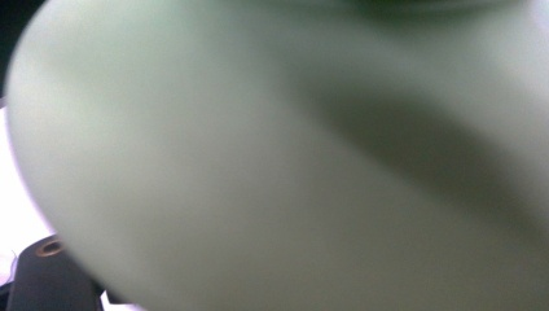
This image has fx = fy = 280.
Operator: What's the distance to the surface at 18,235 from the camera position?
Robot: I'd estimate 24.1 cm.
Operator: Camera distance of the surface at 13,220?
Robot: The camera is 24.8 cm from the surface at 13,220.
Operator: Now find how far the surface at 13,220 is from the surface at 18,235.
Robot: roughly 1.7 cm
